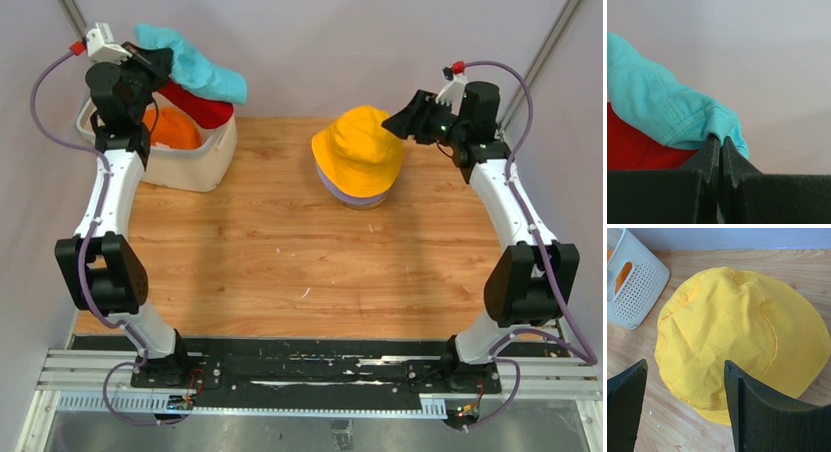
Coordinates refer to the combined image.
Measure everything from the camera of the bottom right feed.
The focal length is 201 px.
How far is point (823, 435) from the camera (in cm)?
4.1
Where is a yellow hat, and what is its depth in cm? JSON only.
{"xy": [741, 331], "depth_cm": 17.8}
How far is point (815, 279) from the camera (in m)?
0.392
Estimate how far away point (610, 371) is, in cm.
66.2
